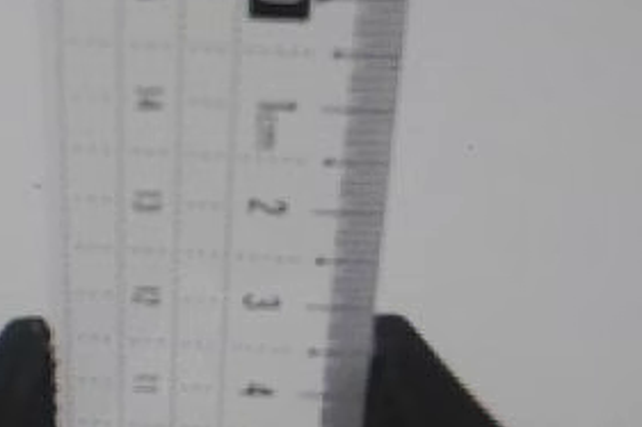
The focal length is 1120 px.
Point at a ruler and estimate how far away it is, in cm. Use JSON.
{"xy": [222, 55], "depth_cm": 9.0}
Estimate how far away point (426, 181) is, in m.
0.484
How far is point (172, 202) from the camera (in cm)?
9.7
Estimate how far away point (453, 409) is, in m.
0.095
